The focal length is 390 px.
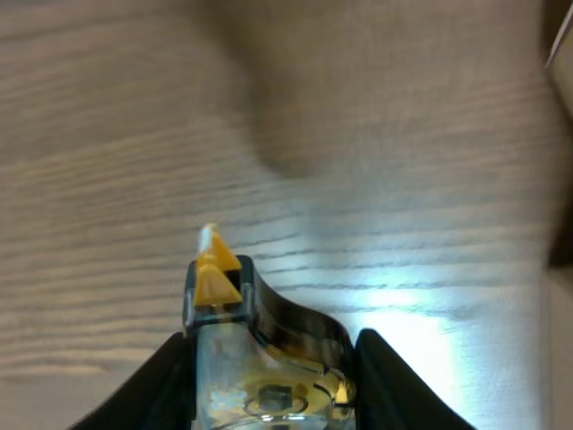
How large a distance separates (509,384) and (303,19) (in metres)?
0.235

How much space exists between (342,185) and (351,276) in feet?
0.172

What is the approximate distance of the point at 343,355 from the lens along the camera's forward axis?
3.33 inches

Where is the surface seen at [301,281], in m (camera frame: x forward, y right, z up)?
(0.222, 0.008, -0.038)

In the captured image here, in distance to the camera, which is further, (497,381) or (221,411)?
(497,381)

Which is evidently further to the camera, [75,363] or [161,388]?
[75,363]

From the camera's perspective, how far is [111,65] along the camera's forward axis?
190mm

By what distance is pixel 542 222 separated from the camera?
0.666 feet

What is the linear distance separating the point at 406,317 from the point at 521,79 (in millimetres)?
134

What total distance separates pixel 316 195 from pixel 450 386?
0.479ft

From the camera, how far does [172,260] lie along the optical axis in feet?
0.730

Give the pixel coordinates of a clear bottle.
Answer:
(242, 360)

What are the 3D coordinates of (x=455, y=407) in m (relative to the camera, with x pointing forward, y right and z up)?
(0.244, 0.105, -0.120)

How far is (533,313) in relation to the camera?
22.0 cm

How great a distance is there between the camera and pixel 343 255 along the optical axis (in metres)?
0.215

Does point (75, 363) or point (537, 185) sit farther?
point (75, 363)

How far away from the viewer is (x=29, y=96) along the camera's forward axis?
7.77 inches

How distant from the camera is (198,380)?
0.269 feet
